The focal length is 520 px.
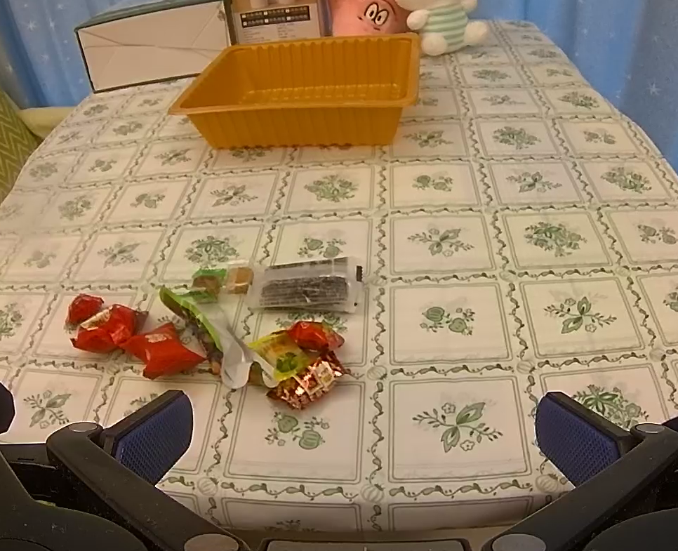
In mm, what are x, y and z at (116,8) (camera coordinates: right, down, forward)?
(-410, -480, 803)

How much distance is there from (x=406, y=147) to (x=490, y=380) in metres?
0.310

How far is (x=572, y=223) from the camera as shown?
44.3cm

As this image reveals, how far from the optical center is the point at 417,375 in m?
0.350

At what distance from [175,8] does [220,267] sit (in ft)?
1.723

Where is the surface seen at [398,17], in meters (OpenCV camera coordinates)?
(0.090, -0.409, 0.757)

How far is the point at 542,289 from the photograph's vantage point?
39.1cm

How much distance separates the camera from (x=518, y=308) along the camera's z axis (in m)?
0.382

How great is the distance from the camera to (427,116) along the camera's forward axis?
61.2cm

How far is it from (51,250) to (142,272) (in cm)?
13.8

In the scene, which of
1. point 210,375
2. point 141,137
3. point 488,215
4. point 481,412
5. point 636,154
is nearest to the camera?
point 481,412

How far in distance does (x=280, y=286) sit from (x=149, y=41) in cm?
59.6

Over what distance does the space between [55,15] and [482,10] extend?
1.162 m

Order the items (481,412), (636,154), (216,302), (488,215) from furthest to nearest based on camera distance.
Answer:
(636,154) > (488,215) > (216,302) > (481,412)

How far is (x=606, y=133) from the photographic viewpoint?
55.1cm

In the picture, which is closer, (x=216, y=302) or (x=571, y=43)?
(x=216, y=302)

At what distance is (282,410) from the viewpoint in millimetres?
344

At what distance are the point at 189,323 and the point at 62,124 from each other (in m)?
0.567

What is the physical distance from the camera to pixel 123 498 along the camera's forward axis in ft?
0.221

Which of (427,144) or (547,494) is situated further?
(427,144)

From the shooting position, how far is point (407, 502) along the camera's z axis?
11.23 inches

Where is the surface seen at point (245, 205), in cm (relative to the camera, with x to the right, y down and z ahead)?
(-9.5, -7.0, 52.1)

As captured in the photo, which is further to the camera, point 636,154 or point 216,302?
point 636,154
